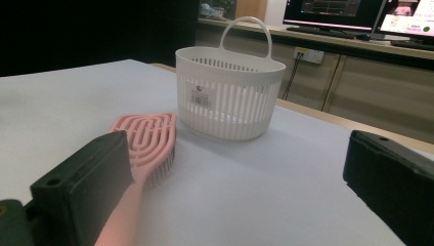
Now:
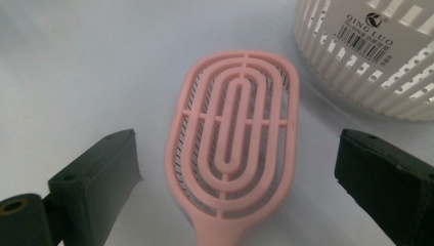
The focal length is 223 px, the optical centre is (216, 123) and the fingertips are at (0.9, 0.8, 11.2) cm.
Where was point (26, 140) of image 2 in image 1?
out of view
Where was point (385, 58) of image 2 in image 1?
[209, 103]
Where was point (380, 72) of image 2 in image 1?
[211, 111]
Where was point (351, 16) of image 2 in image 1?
[192, 90]
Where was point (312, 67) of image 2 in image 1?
[188, 125]
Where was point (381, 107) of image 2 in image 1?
[221, 132]
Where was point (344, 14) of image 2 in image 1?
[190, 90]
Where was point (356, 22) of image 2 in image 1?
[194, 91]
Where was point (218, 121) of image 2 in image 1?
[135, 132]
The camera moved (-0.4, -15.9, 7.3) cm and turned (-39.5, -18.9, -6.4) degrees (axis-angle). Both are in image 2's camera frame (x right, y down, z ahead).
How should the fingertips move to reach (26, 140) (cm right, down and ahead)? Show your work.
Match in image 1: out of view, so can't triangulate
Depth by eye ≈ 17.4 cm
Right of the camera ≈ -15.0 cm
Down from the camera ≈ 1.4 cm
From the fingertips = (right, down, depth) − fingertips = (-15.0, 1.4, 17.4) − (0.9, 0.8, 11.2) = (-15.9, 0.6, 6.2) cm
Would closing now pinch that exact spot? no
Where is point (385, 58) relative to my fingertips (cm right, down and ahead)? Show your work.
Match in image 1: (209, 103)
Lens distortion: small
Corrected for the turn = (209, 103) rotated by (39.5, 18.9, 6.4) degrees = (317, -103)
Disparity in y = -103 − 58 = -161 px
Pixels from centre = -103 − 123 = -226 px
Depth = (focal length × move down − pixels from centre × move ahead) / disparity = (223 × (-15.9) − (-226) × 7.3) / (-161) = (-3545.7 − (-1649.8)) / (-161) = -1895.9 / (-161) = 11.8 cm
Right of the camera ≈ 9.1 cm
Down from the camera ≈ -3.4 cm
From the fingertips = (right, down, depth) − fingertips = (9.1, -3.4, 11.8) − (0.9, 0.8, 11.2) = (8.2, -4.2, 0.6) cm
Would closing now pinch that exact spot? no
